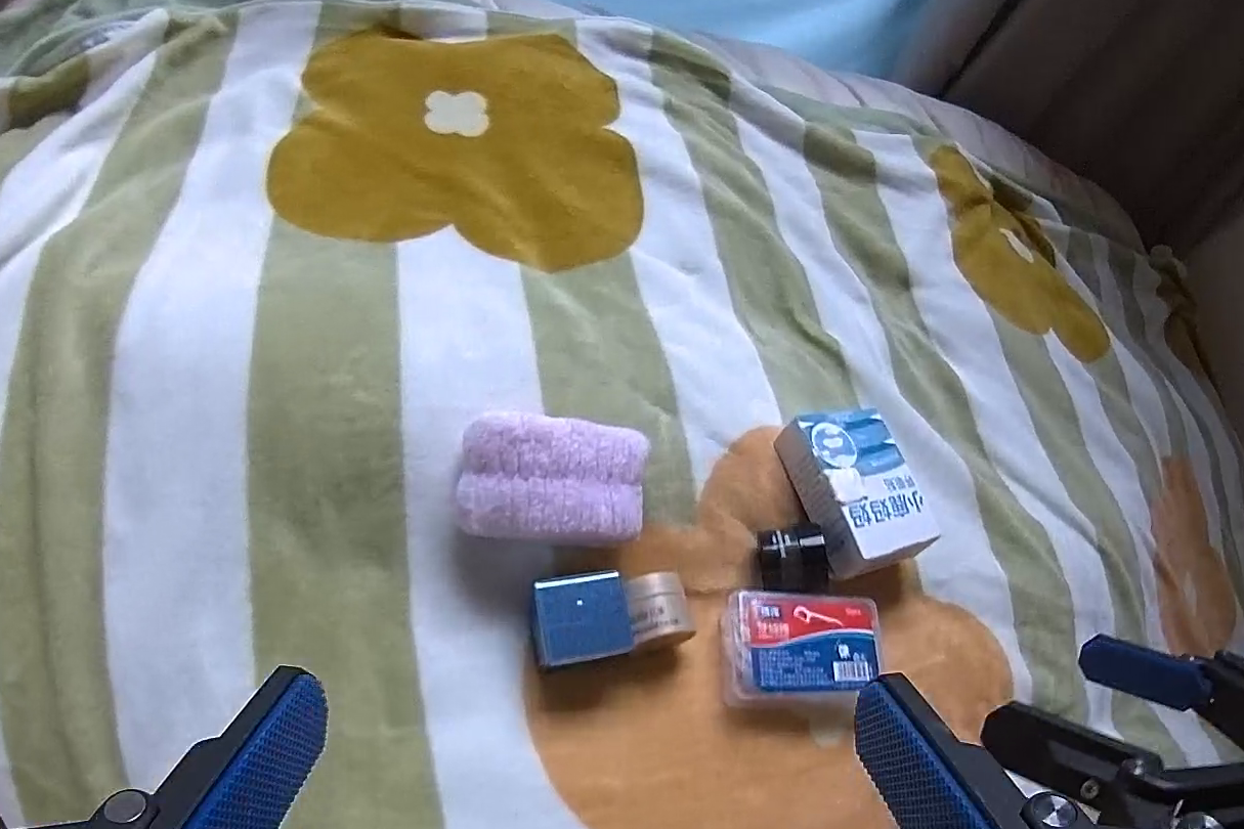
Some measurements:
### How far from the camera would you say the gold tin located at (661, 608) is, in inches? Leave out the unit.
11

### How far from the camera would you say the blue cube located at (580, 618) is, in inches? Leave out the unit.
10

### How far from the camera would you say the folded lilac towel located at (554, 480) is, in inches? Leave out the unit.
11

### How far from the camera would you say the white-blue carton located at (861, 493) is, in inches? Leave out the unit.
12

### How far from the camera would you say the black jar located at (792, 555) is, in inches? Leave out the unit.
12

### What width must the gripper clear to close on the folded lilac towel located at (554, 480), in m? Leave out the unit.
0.06

